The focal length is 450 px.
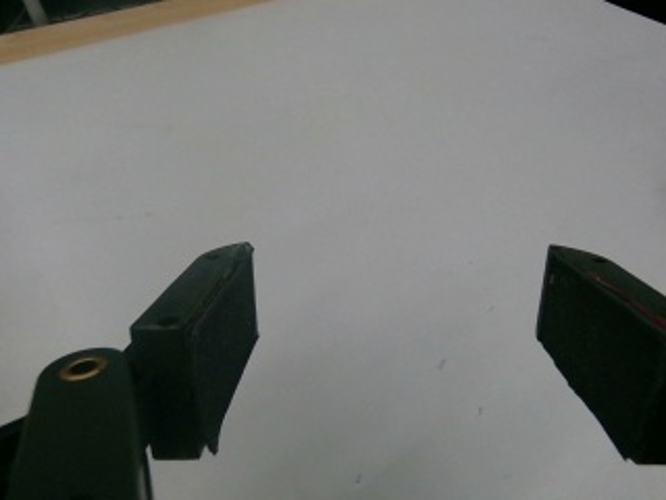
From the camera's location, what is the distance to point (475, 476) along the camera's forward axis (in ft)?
0.493

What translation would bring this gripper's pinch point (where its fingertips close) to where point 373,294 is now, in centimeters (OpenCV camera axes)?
(0.3, 1.2, 8.4)

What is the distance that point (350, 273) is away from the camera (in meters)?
0.204

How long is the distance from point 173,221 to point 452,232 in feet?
0.446

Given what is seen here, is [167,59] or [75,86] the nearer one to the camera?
[75,86]

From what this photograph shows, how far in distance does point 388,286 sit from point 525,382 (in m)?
0.068

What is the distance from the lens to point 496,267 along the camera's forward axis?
0.683ft

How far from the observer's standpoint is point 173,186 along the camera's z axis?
0.237 meters

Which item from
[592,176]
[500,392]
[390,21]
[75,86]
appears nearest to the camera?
[500,392]

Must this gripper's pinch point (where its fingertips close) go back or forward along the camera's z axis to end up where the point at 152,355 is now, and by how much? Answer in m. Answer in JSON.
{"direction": "back", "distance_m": 0.045}

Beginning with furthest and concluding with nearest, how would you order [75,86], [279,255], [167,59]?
[167,59] → [75,86] → [279,255]

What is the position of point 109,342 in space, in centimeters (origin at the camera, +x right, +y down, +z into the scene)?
(-8.7, 3.6, 17.9)

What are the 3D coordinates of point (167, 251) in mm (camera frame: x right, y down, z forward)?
(-75, 1, 209)

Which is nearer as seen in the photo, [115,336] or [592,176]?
[115,336]

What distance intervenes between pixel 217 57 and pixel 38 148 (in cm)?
13.3

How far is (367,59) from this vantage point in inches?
12.90

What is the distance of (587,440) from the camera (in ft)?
0.519

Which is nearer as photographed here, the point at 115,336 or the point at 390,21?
the point at 115,336

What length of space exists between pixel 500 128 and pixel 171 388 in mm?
265

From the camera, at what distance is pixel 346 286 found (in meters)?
0.199

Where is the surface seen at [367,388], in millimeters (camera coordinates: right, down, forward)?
(13, 52, 169)

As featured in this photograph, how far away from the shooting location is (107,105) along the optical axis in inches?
11.07

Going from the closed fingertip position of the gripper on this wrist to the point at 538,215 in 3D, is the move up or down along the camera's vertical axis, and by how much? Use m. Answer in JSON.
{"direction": "up", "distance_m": 0.026}

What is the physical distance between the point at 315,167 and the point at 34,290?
14.2 centimetres

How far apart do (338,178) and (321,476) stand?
148 mm

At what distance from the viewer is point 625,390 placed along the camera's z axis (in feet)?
0.227

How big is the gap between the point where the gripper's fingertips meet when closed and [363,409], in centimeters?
7.2
